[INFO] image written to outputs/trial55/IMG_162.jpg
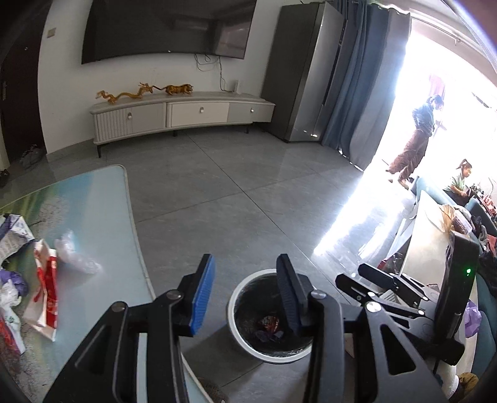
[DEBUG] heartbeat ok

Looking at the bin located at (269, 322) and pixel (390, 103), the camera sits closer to the bin located at (269, 322).
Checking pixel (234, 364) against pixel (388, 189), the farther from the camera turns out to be pixel (388, 189).
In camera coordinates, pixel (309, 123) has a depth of 1.91 metres.
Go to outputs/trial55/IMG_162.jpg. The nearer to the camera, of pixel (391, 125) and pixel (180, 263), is pixel (180, 263).
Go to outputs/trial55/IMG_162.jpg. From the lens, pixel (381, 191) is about 1.66 metres away.
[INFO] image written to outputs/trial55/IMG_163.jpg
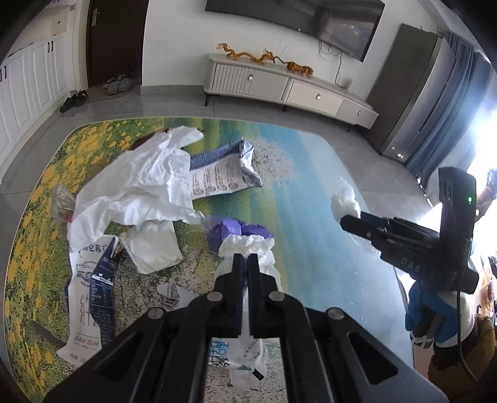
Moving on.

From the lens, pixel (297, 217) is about 0.24 metres away.
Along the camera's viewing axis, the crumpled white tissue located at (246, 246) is 0.14 metres out.
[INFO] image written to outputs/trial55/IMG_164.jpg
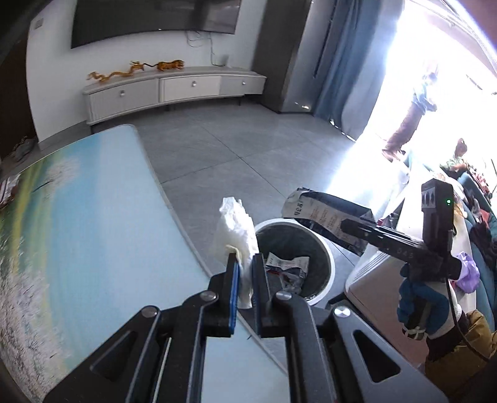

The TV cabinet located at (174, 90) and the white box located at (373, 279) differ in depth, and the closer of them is the white box.
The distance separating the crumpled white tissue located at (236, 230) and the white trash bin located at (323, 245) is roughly 0.42 metres.
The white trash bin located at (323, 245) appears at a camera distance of 0.48 metres.
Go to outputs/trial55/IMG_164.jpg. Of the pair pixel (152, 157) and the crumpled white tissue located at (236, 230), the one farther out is pixel (152, 157).
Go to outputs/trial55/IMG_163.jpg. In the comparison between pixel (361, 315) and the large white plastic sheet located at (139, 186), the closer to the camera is the large white plastic sheet located at (139, 186).
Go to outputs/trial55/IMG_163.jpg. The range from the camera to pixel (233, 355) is 0.10 metres.
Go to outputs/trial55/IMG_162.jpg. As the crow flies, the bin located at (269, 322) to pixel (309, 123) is 2.02 metres.
